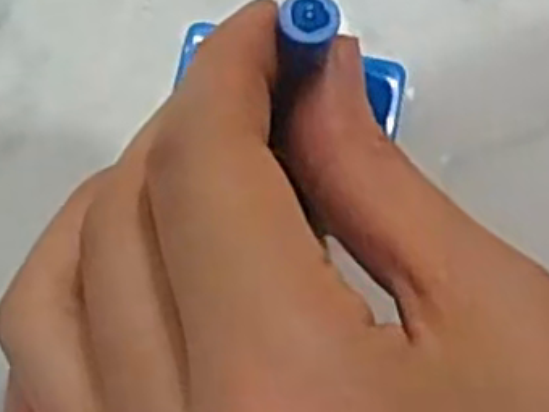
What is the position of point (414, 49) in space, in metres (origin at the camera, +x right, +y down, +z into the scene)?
(0.028, -0.032, 0.210)

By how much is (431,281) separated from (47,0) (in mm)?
107

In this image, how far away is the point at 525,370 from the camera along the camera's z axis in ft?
0.416

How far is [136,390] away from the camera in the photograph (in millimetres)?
126

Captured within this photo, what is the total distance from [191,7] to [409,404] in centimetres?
12.0

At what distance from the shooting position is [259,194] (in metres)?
0.129

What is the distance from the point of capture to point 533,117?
20.9cm

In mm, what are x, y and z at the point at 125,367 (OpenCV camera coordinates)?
(-20, 21, 129)

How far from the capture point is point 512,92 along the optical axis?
8.27 inches

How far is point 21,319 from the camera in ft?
0.506

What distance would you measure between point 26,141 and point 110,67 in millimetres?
24

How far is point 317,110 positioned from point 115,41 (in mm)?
59

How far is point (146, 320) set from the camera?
0.430ft

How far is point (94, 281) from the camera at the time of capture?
142mm

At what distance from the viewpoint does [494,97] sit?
0.686ft

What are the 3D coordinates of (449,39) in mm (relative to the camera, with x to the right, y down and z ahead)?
(35, -34, 212)

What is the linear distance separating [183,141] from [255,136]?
0.010m
